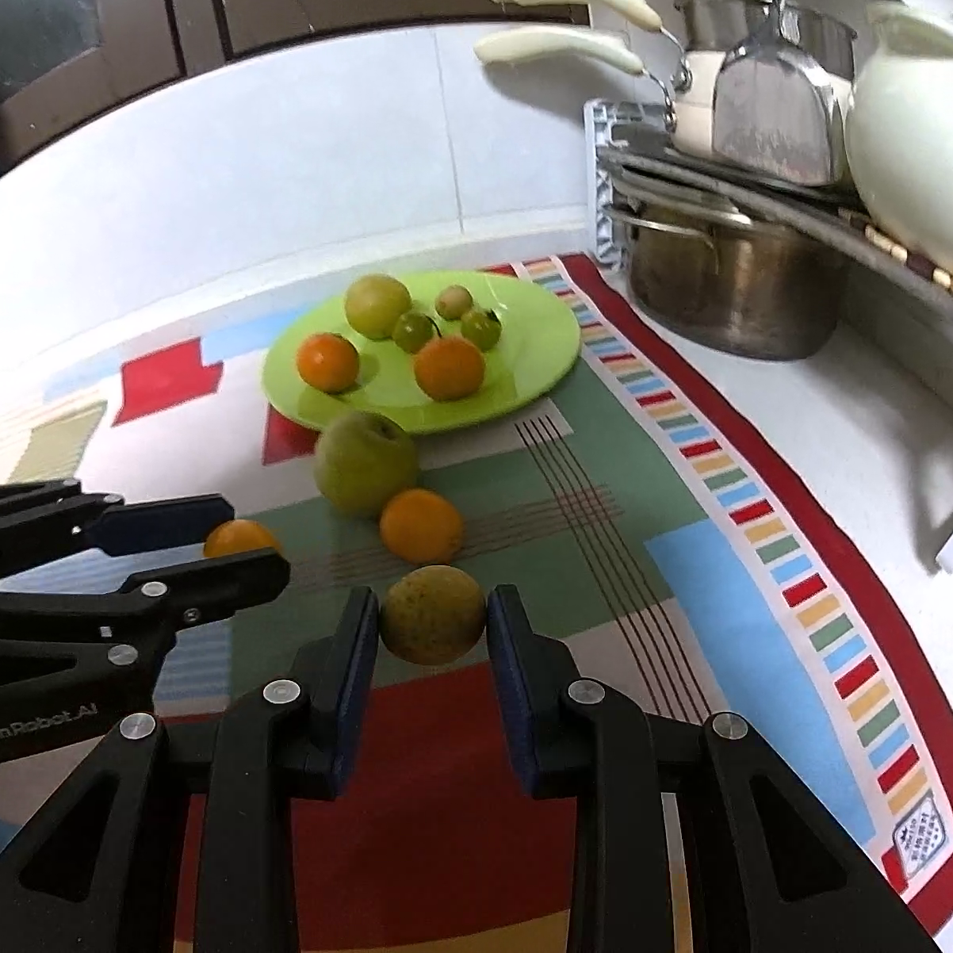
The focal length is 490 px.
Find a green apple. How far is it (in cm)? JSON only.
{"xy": [365, 457], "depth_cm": 21.1}
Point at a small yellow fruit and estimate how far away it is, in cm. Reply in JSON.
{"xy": [435, 610], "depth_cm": 10.9}
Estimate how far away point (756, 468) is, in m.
0.223
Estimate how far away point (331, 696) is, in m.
0.073
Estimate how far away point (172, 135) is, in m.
0.289
